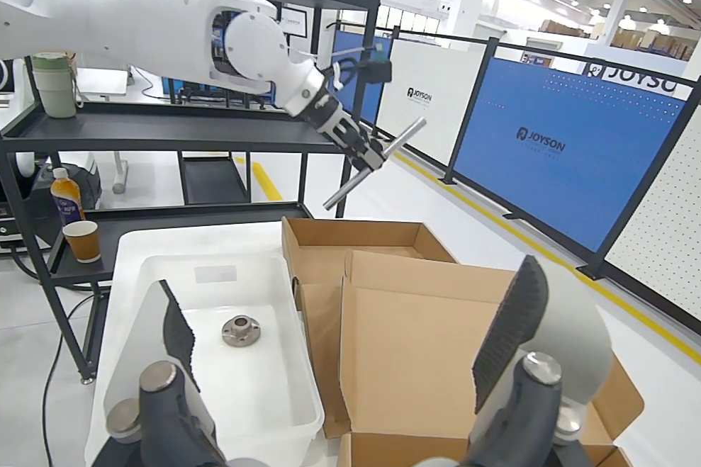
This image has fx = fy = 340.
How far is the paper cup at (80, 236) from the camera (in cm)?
105.3
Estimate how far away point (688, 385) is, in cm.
127.3
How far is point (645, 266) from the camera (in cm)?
177.9
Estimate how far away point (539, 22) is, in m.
5.003
